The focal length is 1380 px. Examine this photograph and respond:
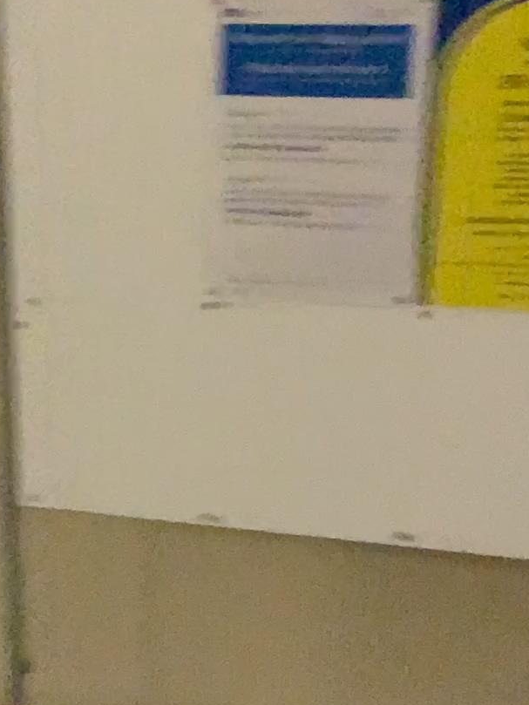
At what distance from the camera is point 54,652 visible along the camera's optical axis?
254 cm

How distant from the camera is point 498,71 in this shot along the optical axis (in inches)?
73.6

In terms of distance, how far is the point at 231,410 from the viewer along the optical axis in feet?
6.78

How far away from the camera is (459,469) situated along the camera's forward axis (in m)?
2.01

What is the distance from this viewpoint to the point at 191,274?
2.03 metres

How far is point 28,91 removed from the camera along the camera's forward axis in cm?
202

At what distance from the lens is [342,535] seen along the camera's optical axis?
6.82ft

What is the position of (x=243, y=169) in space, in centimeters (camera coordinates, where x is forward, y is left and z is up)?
(197, 3, 26)

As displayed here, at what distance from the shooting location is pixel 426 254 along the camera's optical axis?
194cm

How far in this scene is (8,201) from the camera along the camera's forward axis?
6.77 feet
